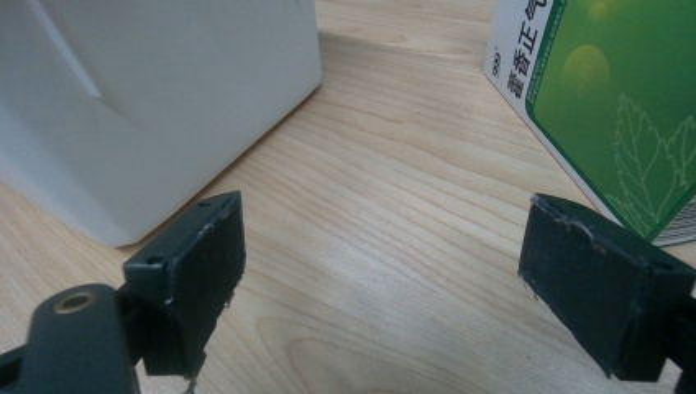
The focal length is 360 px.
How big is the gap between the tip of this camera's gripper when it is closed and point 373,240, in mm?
39

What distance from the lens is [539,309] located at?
4.90 inches

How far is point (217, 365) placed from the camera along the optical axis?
0.395 feet

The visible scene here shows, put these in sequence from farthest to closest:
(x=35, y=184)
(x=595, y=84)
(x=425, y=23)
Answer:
1. (x=425, y=23)
2. (x=595, y=84)
3. (x=35, y=184)

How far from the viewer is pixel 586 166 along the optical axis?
5.92 inches

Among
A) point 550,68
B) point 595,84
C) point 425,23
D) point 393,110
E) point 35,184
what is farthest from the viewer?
point 425,23

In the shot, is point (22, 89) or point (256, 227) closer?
point (22, 89)

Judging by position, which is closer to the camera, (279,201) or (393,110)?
(279,201)

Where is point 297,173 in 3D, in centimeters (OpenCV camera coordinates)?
(-2.5, -1.2, 18.1)

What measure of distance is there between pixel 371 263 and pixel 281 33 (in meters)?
0.121

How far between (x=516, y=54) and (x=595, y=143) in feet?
0.231

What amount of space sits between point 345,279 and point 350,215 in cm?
3.2

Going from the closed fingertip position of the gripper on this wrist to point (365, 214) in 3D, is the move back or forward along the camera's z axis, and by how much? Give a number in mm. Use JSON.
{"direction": "forward", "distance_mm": 47}

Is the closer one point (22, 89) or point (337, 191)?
point (22, 89)

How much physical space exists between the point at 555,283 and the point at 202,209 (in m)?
0.083

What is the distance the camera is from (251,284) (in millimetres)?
140

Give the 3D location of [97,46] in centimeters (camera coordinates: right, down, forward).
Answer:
(-7.8, -4.7, 11.0)

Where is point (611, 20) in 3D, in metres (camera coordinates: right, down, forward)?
(0.093, -0.062, 0.125)

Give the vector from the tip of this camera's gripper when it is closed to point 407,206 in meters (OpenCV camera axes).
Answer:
(0.018, -0.002, 0.049)

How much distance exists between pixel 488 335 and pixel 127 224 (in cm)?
14.4

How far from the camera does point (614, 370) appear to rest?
0.066 metres

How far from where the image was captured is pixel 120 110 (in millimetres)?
124

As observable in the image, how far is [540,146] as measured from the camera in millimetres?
180

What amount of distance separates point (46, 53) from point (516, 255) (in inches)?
6.63

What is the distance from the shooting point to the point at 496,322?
4.83 inches

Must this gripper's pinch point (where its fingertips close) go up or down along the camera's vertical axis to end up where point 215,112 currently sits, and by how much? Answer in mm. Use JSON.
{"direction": "up", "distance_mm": 45}

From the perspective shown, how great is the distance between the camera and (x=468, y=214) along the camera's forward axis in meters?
0.155
